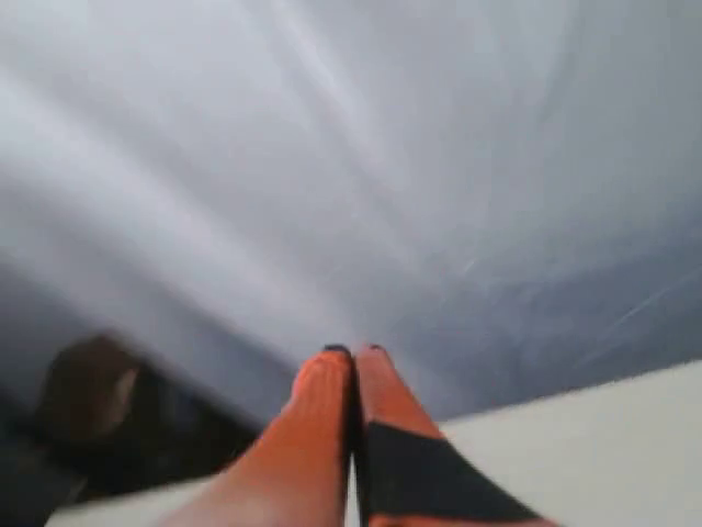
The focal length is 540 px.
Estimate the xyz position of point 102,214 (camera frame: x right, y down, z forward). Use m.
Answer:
(-0.253, -0.025, 0.557)

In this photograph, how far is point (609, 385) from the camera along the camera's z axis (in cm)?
43.4

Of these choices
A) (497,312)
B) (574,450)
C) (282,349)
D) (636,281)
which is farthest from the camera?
(282,349)

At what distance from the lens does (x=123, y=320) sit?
0.661m

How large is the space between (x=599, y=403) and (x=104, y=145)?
474 mm

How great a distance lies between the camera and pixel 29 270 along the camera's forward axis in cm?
62.3

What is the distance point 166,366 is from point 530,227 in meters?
0.504

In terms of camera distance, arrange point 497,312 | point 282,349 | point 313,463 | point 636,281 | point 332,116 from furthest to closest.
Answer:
point 282,349
point 497,312
point 636,281
point 332,116
point 313,463

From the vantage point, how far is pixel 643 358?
0.594 meters

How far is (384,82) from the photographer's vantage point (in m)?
0.447

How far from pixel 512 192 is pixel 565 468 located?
0.240m

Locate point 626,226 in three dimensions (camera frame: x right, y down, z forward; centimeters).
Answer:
(26.7, -1.2, 52.4)

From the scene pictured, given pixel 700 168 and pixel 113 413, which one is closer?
pixel 700 168

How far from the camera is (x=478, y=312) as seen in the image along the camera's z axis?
0.607 metres

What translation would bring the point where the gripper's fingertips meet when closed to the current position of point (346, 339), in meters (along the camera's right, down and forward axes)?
(-0.006, 0.089, 0.529)

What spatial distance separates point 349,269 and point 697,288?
34.1 centimetres

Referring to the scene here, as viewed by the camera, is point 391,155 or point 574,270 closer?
point 391,155

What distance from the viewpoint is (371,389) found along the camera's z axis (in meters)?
0.094

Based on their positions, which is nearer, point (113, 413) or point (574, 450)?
point (574, 450)

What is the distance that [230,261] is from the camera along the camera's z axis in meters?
0.582

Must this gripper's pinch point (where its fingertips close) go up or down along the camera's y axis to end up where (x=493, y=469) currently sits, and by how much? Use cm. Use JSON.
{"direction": "down", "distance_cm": 14.5}

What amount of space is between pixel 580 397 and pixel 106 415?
0.559m

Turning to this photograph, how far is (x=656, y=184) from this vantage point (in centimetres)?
49.5

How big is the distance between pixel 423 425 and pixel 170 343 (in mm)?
651

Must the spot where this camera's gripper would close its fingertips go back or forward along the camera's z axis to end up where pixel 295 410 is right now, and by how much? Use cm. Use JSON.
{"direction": "back", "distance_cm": 3.2}

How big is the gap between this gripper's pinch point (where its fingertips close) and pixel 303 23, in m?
0.358

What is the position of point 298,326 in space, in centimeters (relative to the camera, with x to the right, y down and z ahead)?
(-6.0, 10.4, 64.0)
